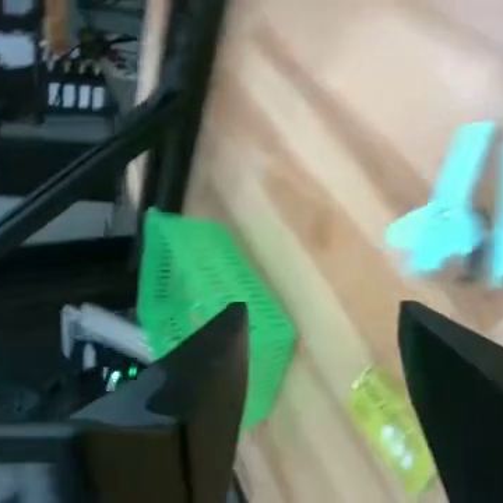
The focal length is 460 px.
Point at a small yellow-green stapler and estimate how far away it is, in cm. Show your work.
Position in the image: (384, 419)
Edges: (359, 378), (432, 478)
Span in pixels = sqrt((432 - 359)^2 + (478 - 378)^2) = 124 px
Real span: about 5.3 cm
Depth = focal length * real span / span in pixels = 460 * 5.3 / 124 = 19.7 cm
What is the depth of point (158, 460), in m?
0.050
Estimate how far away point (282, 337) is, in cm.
28.1
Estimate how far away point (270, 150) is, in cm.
29.8
